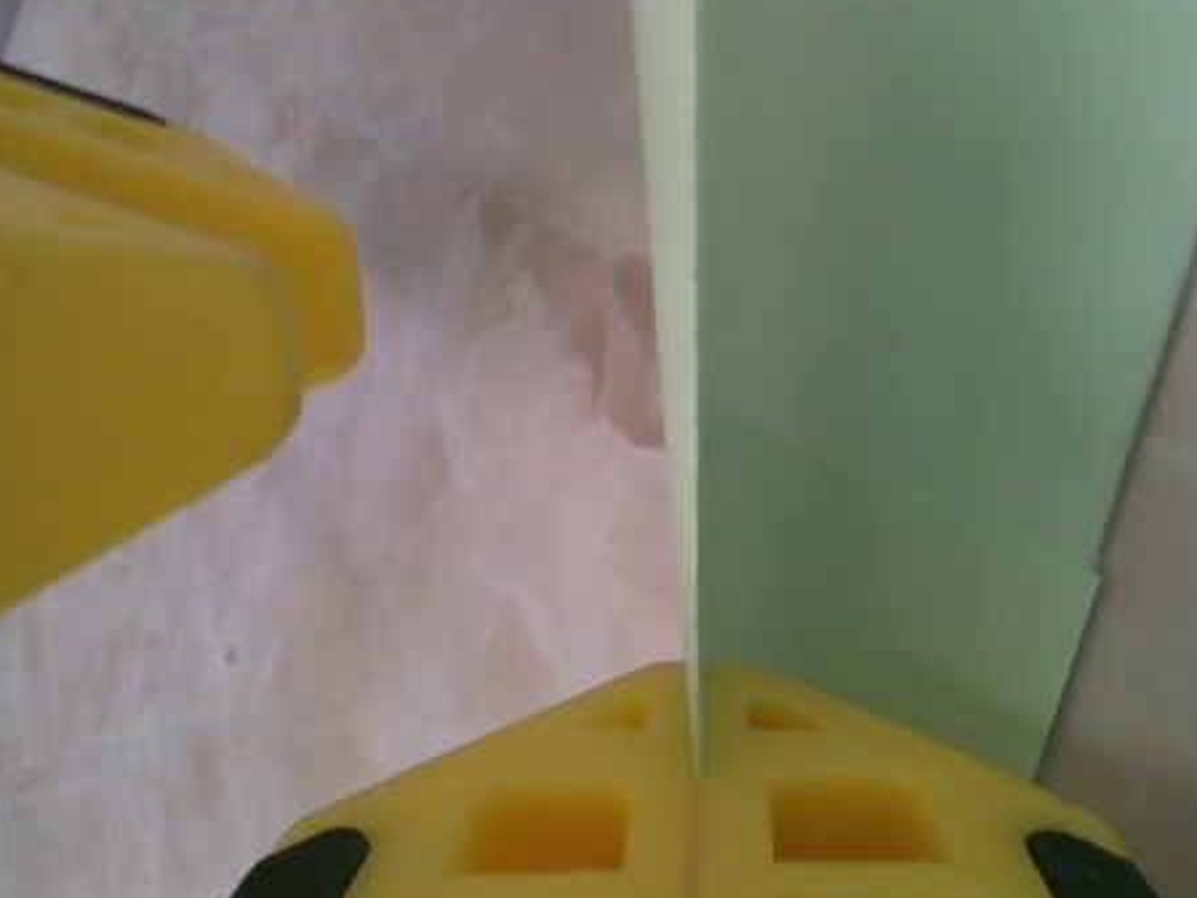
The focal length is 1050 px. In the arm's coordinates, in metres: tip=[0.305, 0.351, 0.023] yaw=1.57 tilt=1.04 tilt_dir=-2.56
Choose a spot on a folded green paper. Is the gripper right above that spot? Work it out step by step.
Folded green paper: pixel (966, 150)
Where the gripper would land: (706, 716)
Offset right in the picture ≈ 0.026 m
Offset up in the picture ≈ 0.051 m
Picture right, in the arm's axes = (cos(yaw), sin(yaw)) = (cos(1.57), sin(1.57)) = (0.001, 1.000)
Picture up, in the arm's axes = (-sin(yaw), cos(yaw)) = (-1.000, 0.001)
Move = offset right × picture right + offset up × picture up = 0.026 × (0.001, 1.000) + 0.051 × (-1.000, 0.001) = (-0.051, 0.026) m
Goal = tip + move = (0.305, 0.351) + (-0.051, 0.026) = (0.254, 0.377) m
Distance to move = √((-0.051)² + 0.026²) = 0.057 m
Lined up (within 0.02 m)? 0.057 ≥ 0.02, so no
